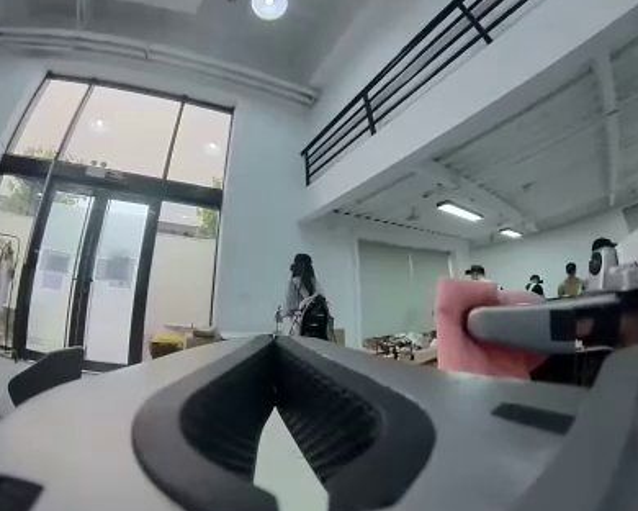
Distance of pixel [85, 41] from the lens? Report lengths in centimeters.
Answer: About 191 cm.
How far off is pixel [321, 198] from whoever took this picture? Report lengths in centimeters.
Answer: About 350 cm.
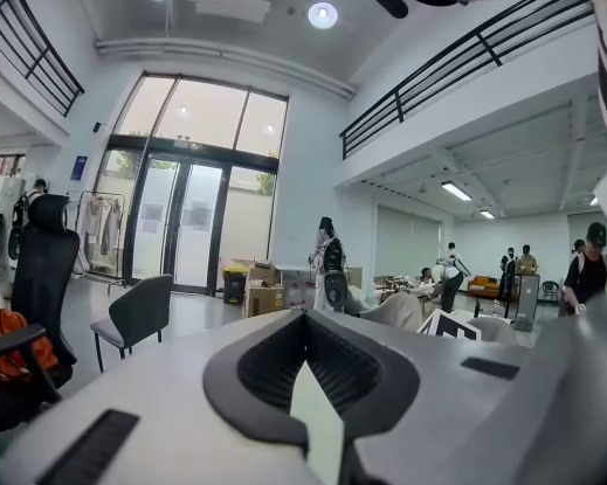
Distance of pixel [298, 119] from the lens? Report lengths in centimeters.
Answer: About 335 cm.
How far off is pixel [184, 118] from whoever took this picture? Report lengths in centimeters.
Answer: About 270 cm.
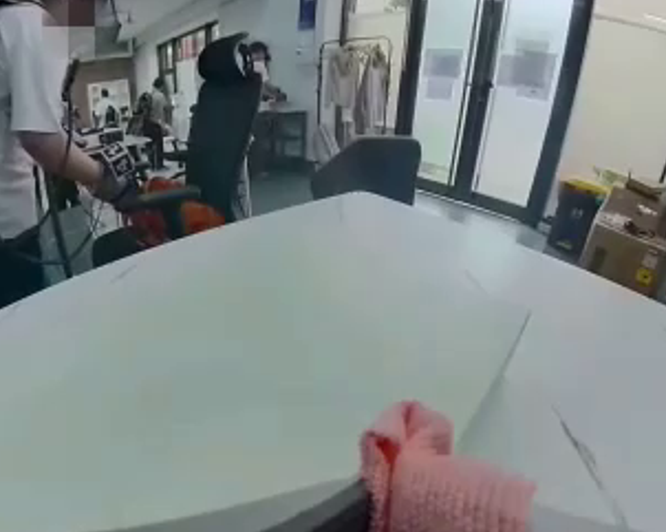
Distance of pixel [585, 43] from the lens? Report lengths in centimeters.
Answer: About 207 cm.
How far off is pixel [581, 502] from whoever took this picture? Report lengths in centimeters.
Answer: About 14 cm.
